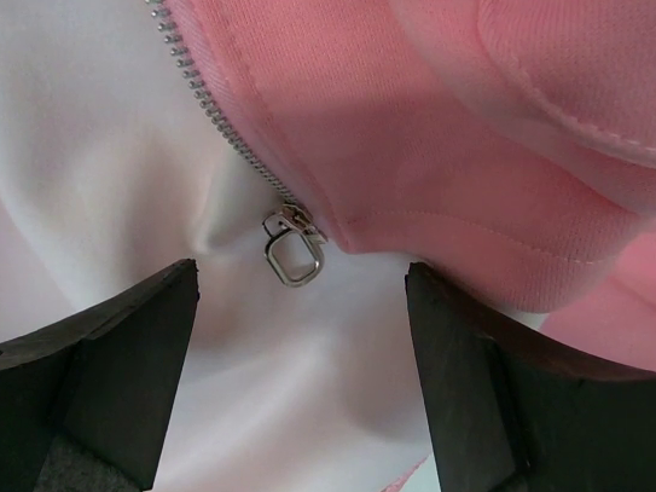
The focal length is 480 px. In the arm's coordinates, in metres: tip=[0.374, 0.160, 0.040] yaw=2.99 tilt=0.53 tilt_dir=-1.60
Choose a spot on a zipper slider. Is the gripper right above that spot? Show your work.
Zipper slider: at (294, 244)
Spot straight below the gripper: (304, 256)
Gap right in the picture ≈ -0.004 m
Gap up in the picture ≈ 0.004 m
Picture right, in the arm's axes = (cos(yaw), sin(yaw)) = (cos(2.99), sin(2.99)) = (-0.989, 0.151)
Picture up, in the arm's axes = (-sin(yaw), cos(yaw)) = (-0.151, -0.989)
Move = gap right · picture right + gap up · picture up = -0.004 · (-0.989, 0.151) + 0.004 · (-0.151, -0.989) = (0.003, -0.005) m
Target = tip + move = (0.374, 0.160) + (0.003, -0.005) = (0.377, 0.155) m
Distance to move = √(0.003² + (-0.005)²) = 0.006 m
Lined up (within 0.02 m)? 0.006 < 0.02, so yes
